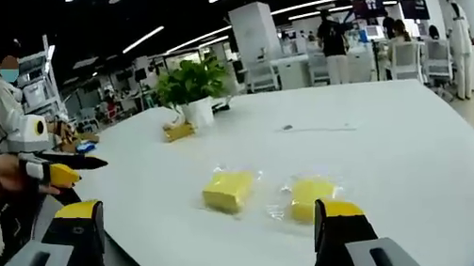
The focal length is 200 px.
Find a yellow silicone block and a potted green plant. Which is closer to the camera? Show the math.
Yellow silicone block: at (224, 194), depth ≈ 36.5 cm
Potted green plant: at (189, 86), depth ≈ 83.0 cm
Compare the depths: 36.5 < 83.0
Answer: yellow silicone block
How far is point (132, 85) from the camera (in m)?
5.733
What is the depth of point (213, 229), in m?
0.326
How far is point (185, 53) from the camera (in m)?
5.535
